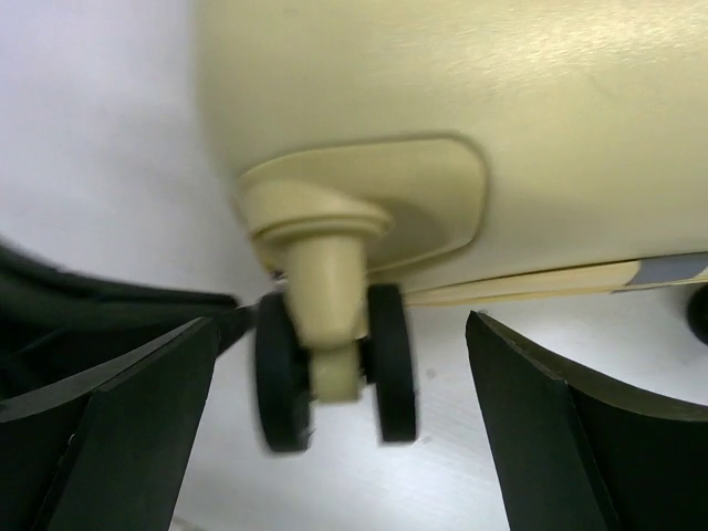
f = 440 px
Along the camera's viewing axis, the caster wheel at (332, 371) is 13.6 cm out.
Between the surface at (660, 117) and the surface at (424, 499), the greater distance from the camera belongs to the surface at (424, 499).
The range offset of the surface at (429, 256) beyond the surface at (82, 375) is 5.7 cm.
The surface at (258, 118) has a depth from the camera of 11.8 cm.
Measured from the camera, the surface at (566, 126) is 11.8 cm away.
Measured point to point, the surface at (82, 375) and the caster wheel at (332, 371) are 6.7 cm apart.
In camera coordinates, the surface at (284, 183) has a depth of 12.5 cm.
